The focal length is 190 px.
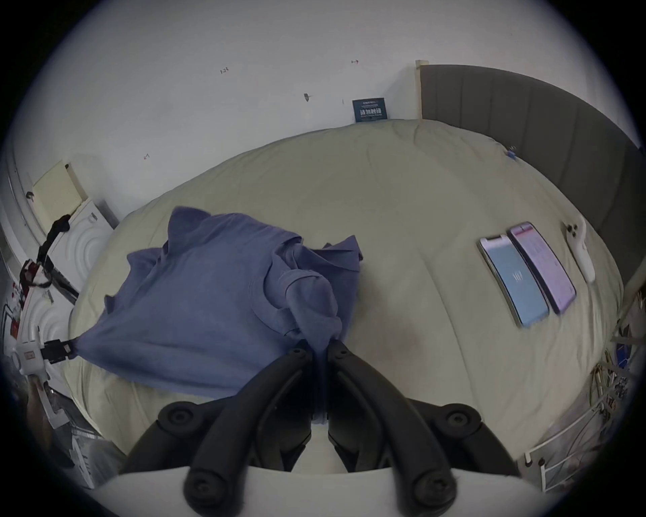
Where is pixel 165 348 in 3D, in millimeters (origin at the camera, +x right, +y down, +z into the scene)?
(-196, 112, 167)

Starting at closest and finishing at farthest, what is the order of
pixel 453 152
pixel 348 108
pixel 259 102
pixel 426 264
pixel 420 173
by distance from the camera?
pixel 426 264 → pixel 420 173 → pixel 453 152 → pixel 259 102 → pixel 348 108

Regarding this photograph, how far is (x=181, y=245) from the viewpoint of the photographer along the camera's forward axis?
9.74 inches

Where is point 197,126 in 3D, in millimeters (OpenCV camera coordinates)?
(-637, -670, 678)

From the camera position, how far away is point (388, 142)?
0.476 metres

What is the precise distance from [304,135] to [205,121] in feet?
1.712

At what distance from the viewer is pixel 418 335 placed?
167 millimetres

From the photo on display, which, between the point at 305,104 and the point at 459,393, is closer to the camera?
the point at 459,393

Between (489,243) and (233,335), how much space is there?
345 mm

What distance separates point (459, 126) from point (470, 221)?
0.607m

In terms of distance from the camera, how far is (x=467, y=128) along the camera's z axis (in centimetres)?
46.4

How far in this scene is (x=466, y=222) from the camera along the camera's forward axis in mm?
238

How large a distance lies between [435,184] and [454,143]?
0.294m

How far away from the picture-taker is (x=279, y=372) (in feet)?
0.237

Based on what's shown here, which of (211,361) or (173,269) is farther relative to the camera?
(173,269)

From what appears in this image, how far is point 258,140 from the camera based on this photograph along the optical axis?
2.666 feet

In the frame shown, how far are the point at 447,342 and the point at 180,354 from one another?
0.953ft

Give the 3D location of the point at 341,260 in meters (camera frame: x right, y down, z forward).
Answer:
(0.018, 0.001, 0.191)

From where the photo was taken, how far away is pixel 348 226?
0.279 metres

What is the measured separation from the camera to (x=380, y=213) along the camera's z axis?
284 millimetres

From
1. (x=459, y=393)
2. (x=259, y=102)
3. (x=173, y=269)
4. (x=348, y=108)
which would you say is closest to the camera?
(x=459, y=393)

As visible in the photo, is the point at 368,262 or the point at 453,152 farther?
the point at 453,152

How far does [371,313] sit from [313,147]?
57.5cm
